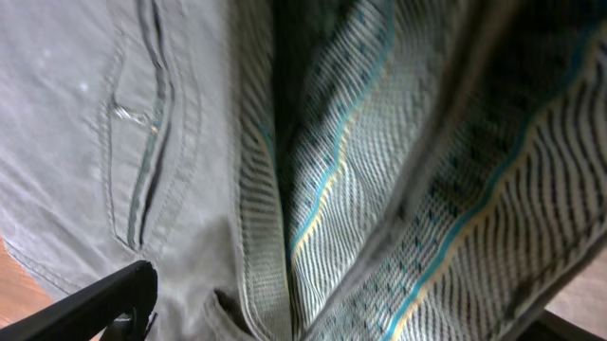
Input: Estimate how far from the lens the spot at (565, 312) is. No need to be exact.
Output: 5 inches
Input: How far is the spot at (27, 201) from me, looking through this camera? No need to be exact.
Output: 7 inches
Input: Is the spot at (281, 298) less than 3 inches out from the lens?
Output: No
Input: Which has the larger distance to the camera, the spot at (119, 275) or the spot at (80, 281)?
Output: The spot at (80, 281)
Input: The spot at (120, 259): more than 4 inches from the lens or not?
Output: Yes
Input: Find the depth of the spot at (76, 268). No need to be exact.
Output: 7 inches
